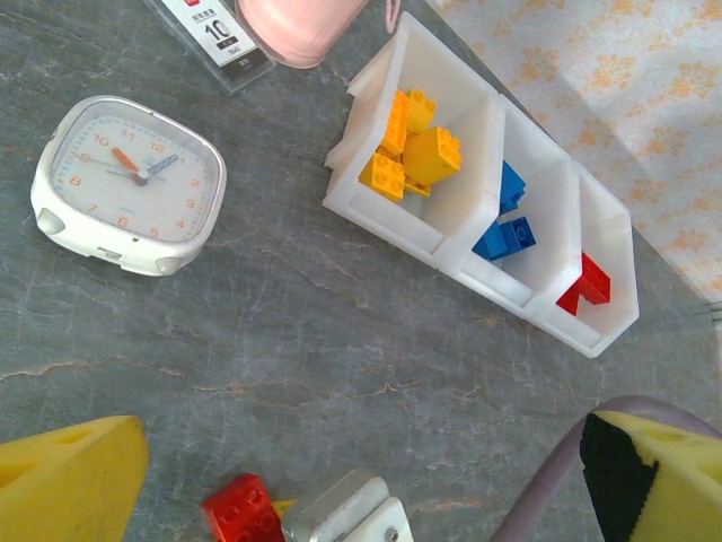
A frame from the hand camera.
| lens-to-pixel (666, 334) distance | 26.9 inches |
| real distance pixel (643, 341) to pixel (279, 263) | 22.5 inches |
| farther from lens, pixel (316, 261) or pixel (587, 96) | Pixel (587, 96) |
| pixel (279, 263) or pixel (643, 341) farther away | Pixel (643, 341) |
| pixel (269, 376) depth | 11.9 inches |
